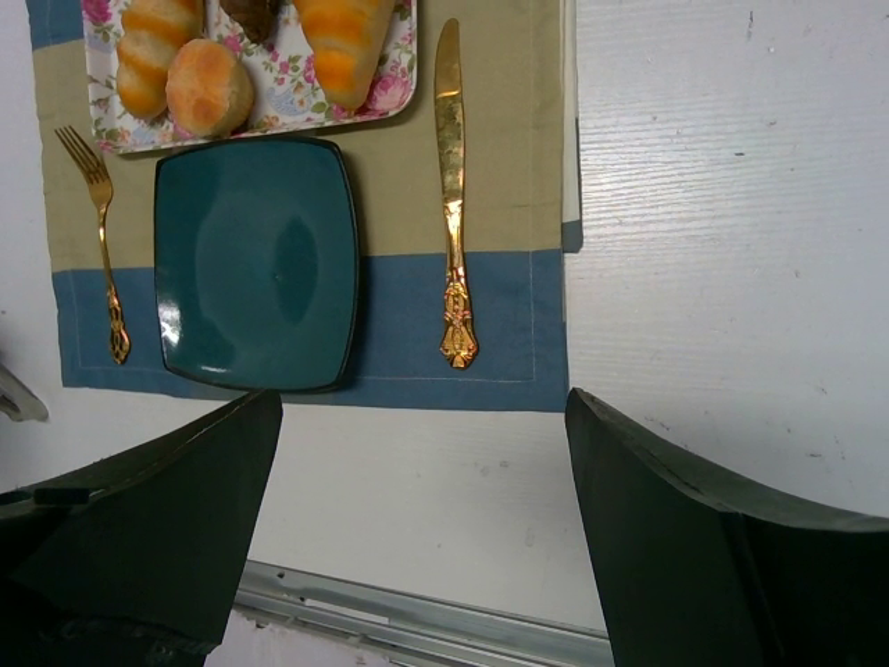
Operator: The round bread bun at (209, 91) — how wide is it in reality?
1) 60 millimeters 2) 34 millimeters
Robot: 1) 60 millimeters
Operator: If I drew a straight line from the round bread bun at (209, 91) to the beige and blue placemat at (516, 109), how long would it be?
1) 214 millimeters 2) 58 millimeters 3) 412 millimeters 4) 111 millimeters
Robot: 1) 214 millimeters
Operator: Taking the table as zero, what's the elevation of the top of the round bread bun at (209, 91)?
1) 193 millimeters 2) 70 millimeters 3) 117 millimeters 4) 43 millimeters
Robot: 4) 43 millimeters
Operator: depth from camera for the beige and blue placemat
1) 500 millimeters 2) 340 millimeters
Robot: 2) 340 millimeters
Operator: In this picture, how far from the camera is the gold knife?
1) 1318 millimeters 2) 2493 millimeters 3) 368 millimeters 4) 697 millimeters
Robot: 3) 368 millimeters
